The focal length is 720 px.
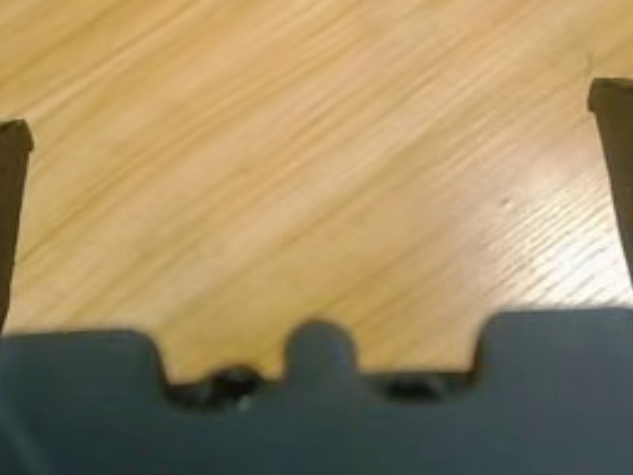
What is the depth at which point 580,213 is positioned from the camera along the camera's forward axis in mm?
262

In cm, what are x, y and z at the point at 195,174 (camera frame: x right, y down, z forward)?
(-4.3, -2.3, 25.8)

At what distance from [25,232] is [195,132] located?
6.9 cm

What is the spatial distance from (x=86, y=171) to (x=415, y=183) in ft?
0.388

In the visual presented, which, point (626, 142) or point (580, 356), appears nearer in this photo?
point (580, 356)

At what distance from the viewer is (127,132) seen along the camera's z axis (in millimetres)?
259

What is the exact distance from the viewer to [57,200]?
254 millimetres

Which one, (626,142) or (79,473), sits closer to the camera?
(79,473)

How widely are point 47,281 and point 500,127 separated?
0.561 feet

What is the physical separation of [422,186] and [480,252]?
31 mm

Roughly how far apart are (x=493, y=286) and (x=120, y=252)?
13.1 centimetres

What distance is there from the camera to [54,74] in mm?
262

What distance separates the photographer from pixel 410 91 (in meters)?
0.266

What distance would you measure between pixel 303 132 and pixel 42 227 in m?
0.099

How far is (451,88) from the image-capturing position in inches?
10.52

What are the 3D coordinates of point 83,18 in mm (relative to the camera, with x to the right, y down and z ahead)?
(-88, -83, 266)

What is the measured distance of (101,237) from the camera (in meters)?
0.253

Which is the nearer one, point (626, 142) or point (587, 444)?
point (587, 444)

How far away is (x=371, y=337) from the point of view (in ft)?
0.826

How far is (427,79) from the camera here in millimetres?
267

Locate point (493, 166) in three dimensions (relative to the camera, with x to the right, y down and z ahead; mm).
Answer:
(64, -26, 263)
